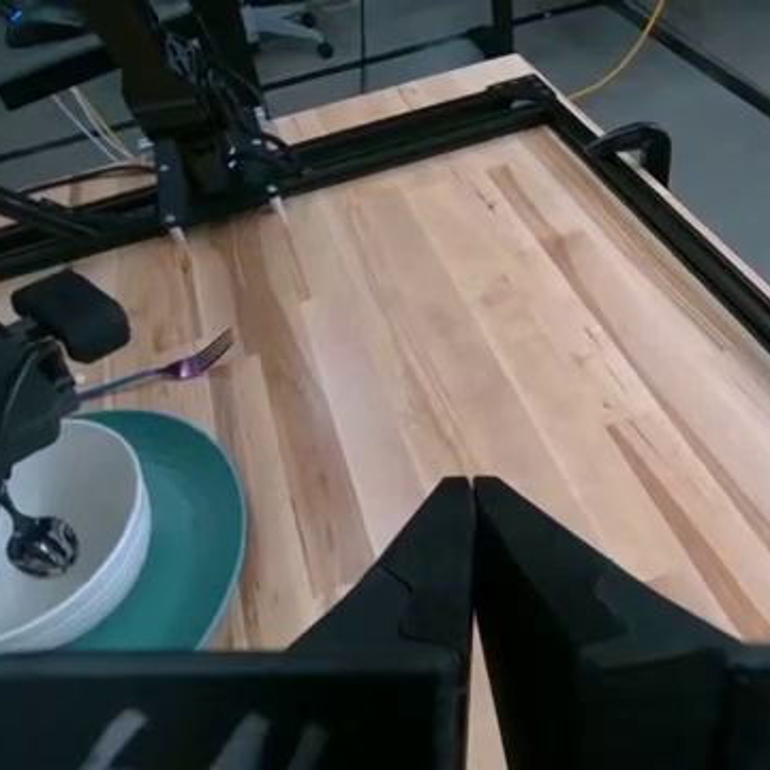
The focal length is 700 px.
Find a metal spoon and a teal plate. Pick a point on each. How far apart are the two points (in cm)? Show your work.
Metal spoon: at (43, 542), depth ≈ 42.9 cm
Teal plate: at (167, 619), depth ≈ 41.3 cm
Offset across the image ≈ 9.3 cm
Depth offset = 42.9 − 41.3 = 1.6 cm
Straight-line distance = √(offset across the image² + depth offset²) = √(9.3² + 1.6²) = 9.4 cm
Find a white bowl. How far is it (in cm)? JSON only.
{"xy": [78, 482], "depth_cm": 45.3}
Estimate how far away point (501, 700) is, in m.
0.09
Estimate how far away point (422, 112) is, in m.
0.81
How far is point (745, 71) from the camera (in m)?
2.67
